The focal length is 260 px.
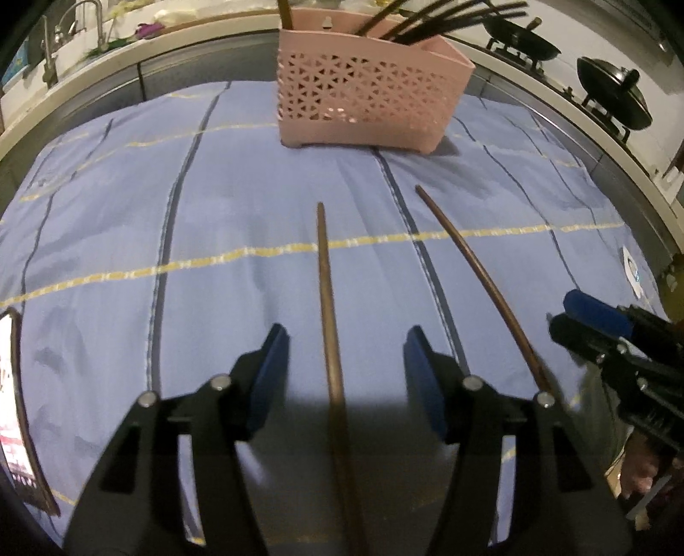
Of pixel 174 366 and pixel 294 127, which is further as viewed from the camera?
pixel 294 127

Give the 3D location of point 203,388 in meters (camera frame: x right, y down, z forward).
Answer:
(-0.047, 0.039, 0.071)

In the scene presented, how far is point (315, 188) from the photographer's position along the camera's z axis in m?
0.180

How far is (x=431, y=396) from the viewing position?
8.5 centimetres

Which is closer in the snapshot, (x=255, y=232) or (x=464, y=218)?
(x=255, y=232)

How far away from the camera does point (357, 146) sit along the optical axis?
21.7 cm

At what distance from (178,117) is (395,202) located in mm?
258

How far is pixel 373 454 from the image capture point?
4.00 inches

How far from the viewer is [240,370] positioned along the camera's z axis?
0.086 meters

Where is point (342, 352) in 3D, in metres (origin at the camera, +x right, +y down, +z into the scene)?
(-0.002, 0.040, 0.125)

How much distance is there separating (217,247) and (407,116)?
184 millimetres

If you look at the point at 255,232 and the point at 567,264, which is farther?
the point at 567,264

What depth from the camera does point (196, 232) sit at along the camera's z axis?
14.3cm

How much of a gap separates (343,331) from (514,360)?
113 millimetres

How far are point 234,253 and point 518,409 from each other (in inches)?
6.03

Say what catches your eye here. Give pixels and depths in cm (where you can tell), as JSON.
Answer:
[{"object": "phone", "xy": [13, 406]}, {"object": "blue checked cloth", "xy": [107, 223]}, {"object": "sink tap", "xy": [100, 28]}, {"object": "pink perforated basket", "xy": [367, 107], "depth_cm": 18.4}]

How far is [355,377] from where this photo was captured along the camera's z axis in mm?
120

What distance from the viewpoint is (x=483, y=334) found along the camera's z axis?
0.472 ft
